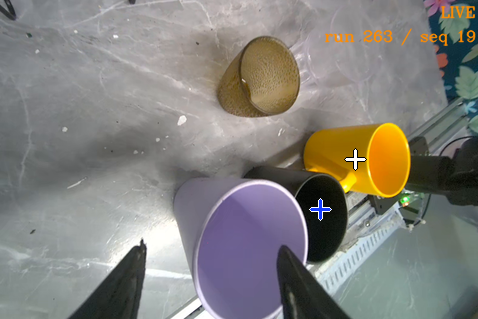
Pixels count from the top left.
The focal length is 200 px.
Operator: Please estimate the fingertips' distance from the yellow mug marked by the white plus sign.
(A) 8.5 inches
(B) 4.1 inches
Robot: A
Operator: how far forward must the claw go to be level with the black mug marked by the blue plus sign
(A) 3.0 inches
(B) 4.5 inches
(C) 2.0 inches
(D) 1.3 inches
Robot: B
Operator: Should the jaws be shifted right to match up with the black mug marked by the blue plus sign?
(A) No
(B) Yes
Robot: B
